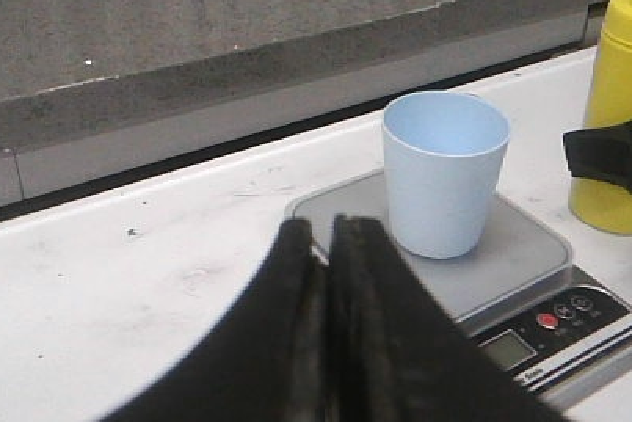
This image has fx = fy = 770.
> Which side edge, right or left, could the scale near column 548, row 322 reach only after the longer sideways trip?
left
> Cropping away the half of the image without the part of the scale near column 548, row 322, which half would be kept, left or right?
right
> Splitting the image down the middle and listing items per half, on which half's list, left or right, does the cup appear?
right
